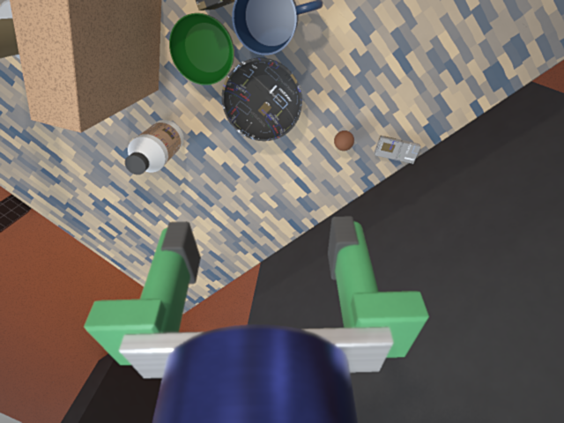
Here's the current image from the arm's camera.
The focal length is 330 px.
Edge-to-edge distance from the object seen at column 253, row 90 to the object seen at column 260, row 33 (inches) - 0.4 in
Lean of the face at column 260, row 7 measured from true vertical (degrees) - 90°
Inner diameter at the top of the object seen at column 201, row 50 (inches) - 3.5 in
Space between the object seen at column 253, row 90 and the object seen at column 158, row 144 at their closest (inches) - 3.9 in
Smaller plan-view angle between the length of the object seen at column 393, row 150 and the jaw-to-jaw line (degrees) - 13°
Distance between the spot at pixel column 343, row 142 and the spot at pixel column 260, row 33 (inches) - 7.8 in
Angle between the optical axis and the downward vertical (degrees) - 33°
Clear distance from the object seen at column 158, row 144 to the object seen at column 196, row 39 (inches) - 3.5 in
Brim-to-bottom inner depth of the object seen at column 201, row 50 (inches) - 1.1 in
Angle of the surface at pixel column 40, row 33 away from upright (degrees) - 90°
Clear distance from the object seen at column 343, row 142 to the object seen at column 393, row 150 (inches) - 1.6 in
